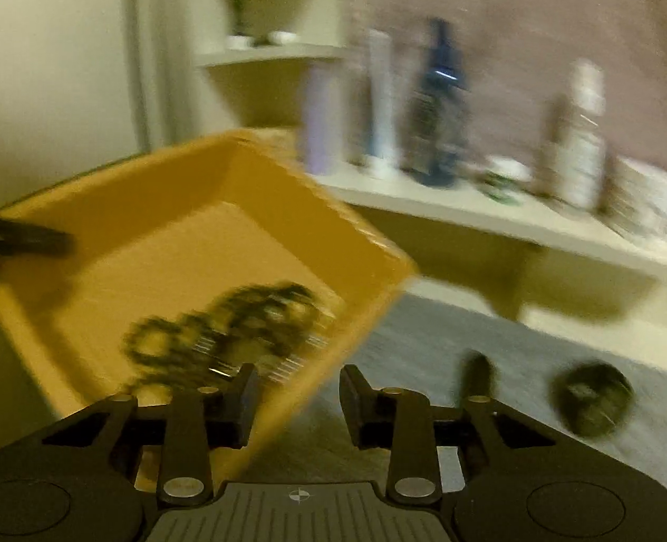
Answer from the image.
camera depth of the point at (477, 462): 2.6 inches
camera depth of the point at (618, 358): 10.4 inches
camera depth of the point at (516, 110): 11.7 inches
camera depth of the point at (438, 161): 12.7 inches
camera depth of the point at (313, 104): 13.7 inches
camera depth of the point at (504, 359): 10.9 inches
